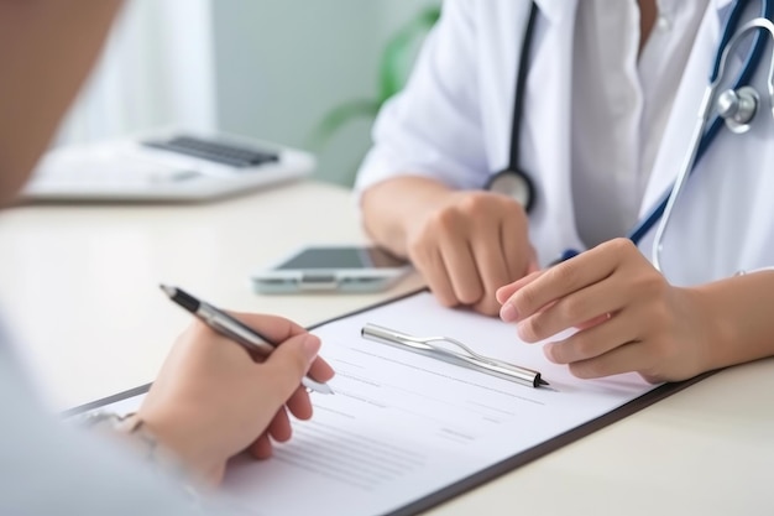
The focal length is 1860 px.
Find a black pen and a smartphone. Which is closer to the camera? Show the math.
Black pen: pixel (234, 329), depth: about 118.3 cm
Smartphone: pixel (333, 271), depth: about 151.7 cm
Depths: 118.3 < 151.7
Answer: black pen
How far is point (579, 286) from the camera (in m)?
1.27
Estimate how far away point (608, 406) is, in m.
1.25
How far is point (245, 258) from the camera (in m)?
1.62
